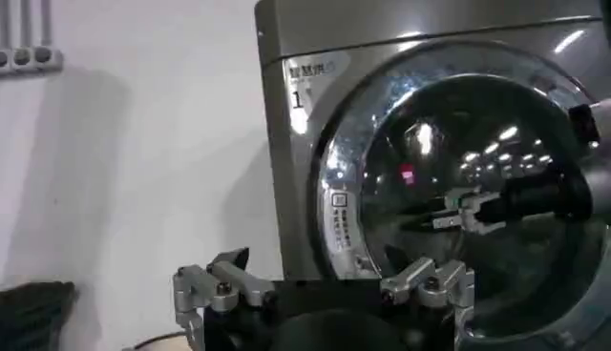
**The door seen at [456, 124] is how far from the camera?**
Depth: 59.9 cm.

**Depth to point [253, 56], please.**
About 128.6 cm from the camera.

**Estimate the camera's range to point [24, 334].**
Roughly 100.4 cm from the viewpoint.

